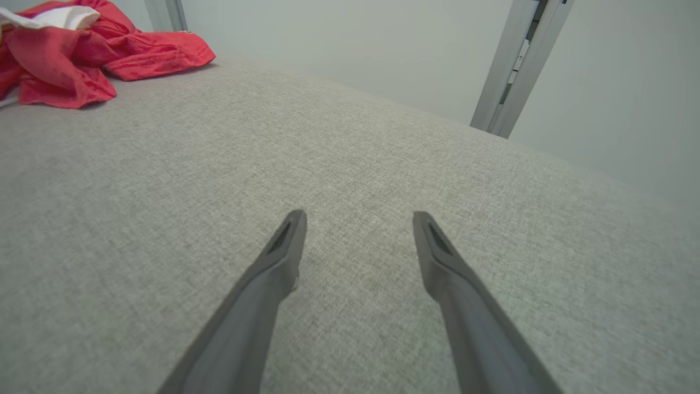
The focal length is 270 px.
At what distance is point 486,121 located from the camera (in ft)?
1.677

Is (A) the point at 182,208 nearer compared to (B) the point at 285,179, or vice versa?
(A) the point at 182,208

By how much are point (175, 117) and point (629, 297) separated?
290mm

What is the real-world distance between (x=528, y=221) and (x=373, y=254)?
87 mm

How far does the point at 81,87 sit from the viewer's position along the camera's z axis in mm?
207

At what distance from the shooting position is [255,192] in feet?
0.472

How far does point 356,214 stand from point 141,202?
109mm

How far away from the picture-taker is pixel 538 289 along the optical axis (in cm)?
10.9

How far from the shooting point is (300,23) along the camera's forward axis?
62.1cm

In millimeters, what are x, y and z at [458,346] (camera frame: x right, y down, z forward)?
(27, 38, 66)

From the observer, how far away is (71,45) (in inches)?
8.56

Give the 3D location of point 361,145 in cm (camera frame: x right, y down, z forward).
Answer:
(0.9, -3.5, 18.9)

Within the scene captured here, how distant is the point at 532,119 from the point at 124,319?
22.57 inches

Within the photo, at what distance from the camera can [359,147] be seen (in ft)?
0.610

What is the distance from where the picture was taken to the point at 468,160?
0.186m

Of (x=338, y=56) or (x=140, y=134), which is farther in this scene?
(x=338, y=56)

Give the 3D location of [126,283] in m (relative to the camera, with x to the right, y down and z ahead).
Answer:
(-0.087, 0.034, 0.103)

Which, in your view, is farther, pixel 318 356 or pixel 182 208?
pixel 182 208

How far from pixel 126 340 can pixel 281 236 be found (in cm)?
6.3

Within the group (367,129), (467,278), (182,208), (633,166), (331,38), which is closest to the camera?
(467,278)

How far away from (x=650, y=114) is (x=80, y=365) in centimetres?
62.4

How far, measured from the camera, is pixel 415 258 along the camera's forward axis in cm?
11.7

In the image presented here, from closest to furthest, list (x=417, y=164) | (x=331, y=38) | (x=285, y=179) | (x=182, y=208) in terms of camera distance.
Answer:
(x=182, y=208), (x=285, y=179), (x=417, y=164), (x=331, y=38)
